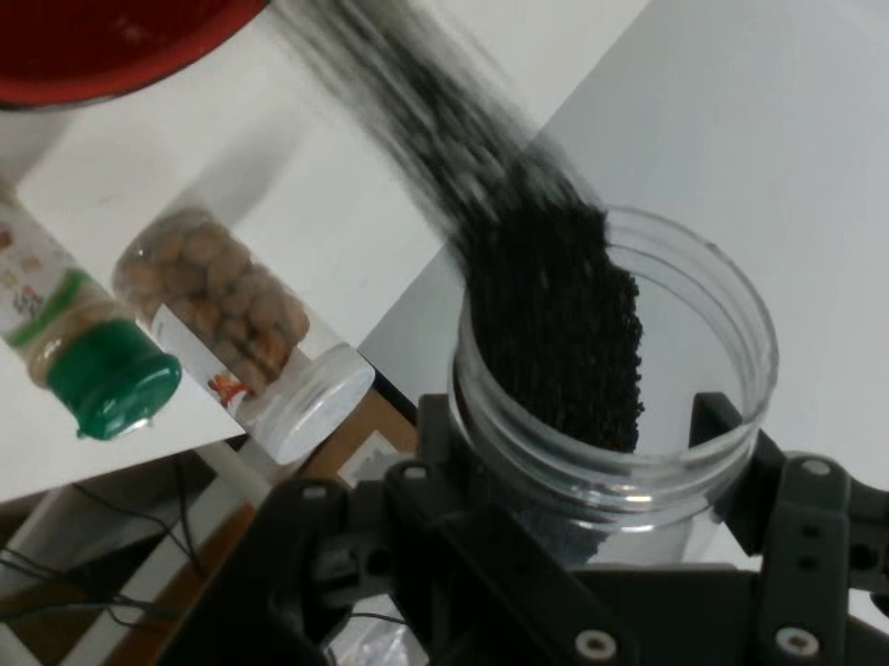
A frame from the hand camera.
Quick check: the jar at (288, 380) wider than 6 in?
No
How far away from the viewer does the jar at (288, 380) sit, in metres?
0.385 m
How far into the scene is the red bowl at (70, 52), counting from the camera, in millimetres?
216 mm
